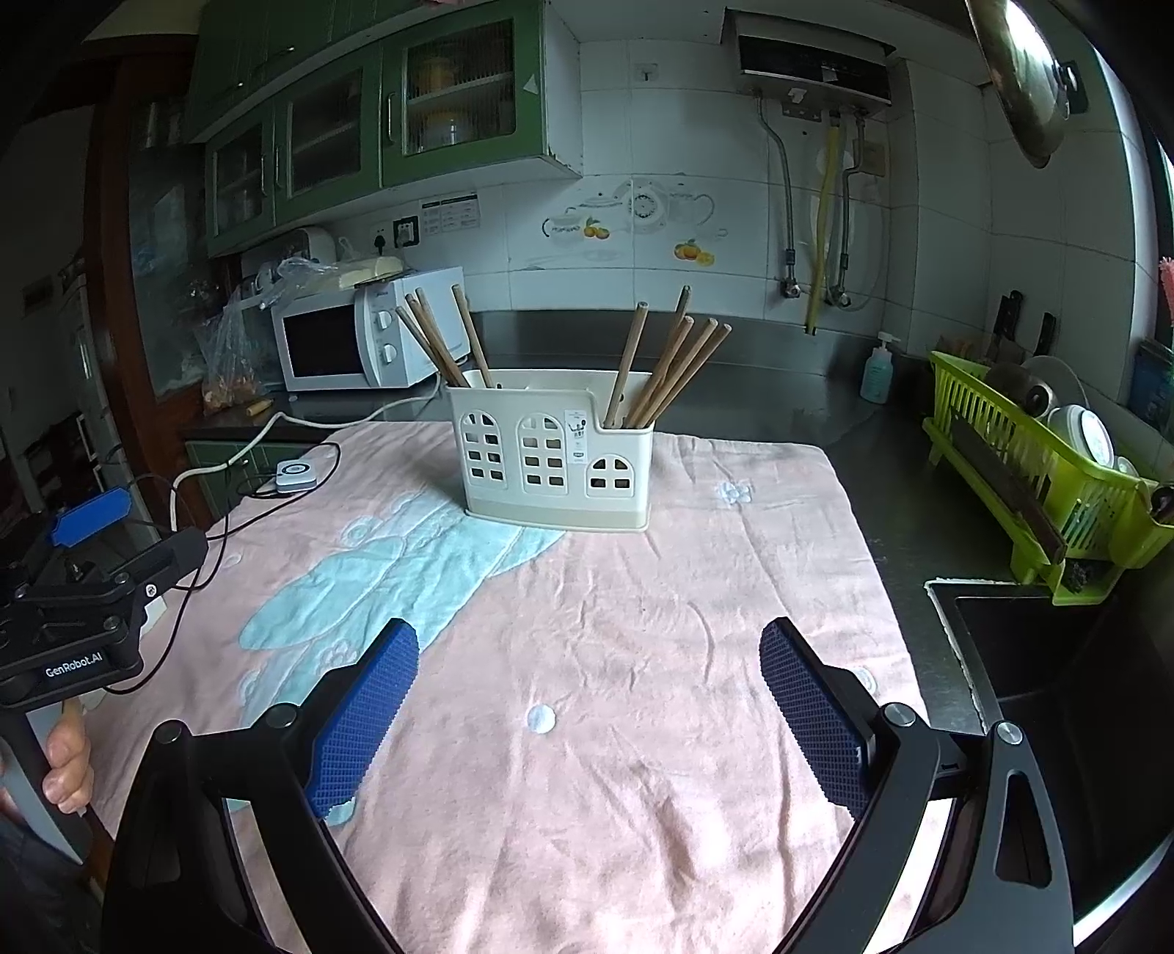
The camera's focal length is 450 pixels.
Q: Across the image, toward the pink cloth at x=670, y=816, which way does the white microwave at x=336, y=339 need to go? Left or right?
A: Right.
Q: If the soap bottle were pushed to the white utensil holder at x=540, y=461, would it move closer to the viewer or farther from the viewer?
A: Closer.
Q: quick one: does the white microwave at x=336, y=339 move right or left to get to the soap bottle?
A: Right.
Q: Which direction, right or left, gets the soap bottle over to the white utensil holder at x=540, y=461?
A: Left.
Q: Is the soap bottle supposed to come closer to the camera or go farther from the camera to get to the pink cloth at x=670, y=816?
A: Closer.
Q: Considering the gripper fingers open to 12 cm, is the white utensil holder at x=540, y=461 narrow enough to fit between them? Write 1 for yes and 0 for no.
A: 0
